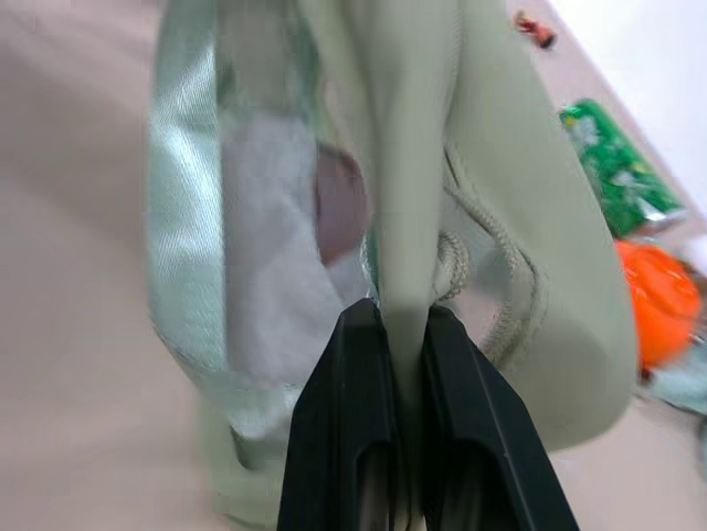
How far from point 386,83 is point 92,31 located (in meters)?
0.266

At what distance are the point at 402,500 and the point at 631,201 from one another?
1.311 ft

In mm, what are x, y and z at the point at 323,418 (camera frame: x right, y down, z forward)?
(-4, 22, 63)

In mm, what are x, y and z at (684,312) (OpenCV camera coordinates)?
(229, 33, 296)

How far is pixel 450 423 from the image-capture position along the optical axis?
6.1 cm

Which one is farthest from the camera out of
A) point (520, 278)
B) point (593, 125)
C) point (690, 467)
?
point (593, 125)

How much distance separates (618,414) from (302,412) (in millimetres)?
83

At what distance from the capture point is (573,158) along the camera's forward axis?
11.2 cm

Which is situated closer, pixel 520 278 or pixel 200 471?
pixel 520 278

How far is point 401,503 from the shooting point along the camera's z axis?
0.069 meters

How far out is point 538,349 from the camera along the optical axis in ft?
0.295

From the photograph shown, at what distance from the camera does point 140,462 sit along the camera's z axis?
0.167m

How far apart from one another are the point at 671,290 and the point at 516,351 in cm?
28.4

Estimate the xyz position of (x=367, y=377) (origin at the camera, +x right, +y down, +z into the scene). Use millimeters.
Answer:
(3, 17, 66)

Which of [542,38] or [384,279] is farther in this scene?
[542,38]

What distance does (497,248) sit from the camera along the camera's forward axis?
9.5 cm

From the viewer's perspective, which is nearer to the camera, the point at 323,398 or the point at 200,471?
the point at 323,398

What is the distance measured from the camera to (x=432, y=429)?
0.217 feet

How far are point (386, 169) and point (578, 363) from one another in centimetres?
5.7

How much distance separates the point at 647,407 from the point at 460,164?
298mm

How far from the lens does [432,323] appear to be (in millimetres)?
77

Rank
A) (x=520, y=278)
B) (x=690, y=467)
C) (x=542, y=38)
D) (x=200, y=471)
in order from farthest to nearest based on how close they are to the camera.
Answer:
(x=542, y=38)
(x=690, y=467)
(x=200, y=471)
(x=520, y=278)

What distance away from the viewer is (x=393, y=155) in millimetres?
87
